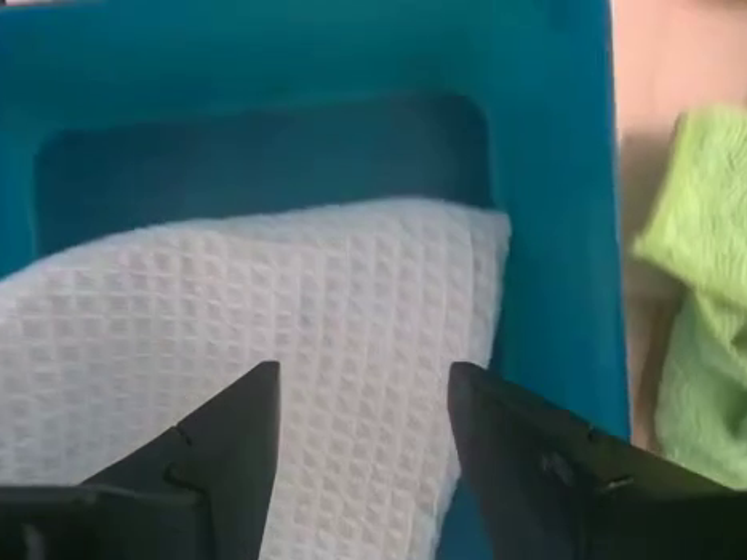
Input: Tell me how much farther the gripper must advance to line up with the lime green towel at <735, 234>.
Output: I'd say 1.8 in.
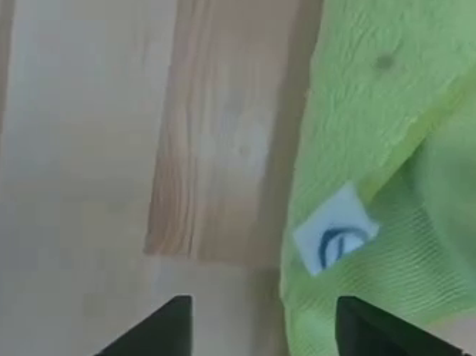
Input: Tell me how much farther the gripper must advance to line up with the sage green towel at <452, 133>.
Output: I'd say 1.9 in.
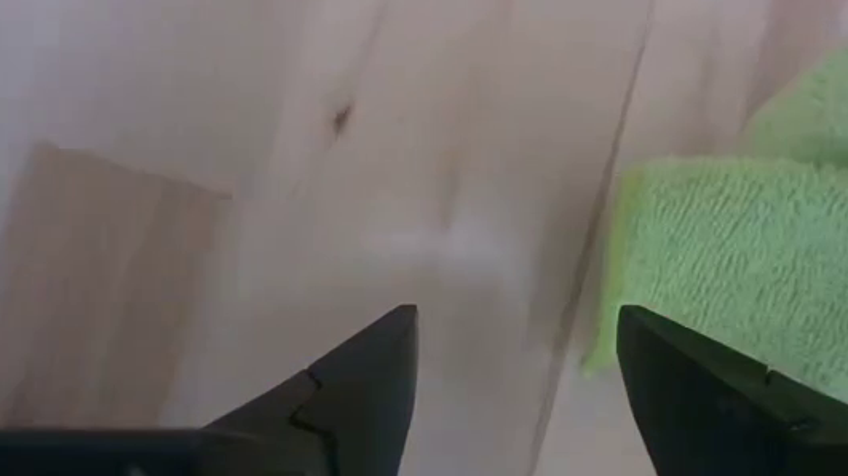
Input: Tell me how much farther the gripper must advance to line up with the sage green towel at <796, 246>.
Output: I'd say 0.8 in.
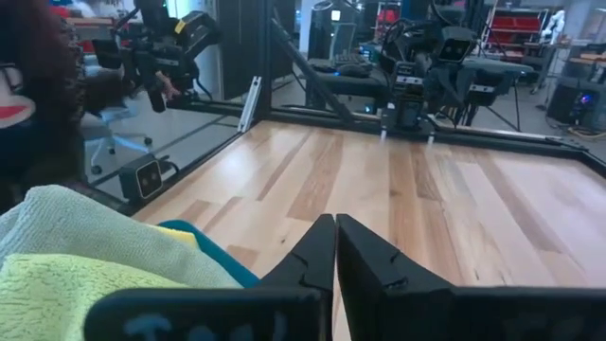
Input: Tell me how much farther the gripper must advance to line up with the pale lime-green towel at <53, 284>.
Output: I'd say 1.1 in.
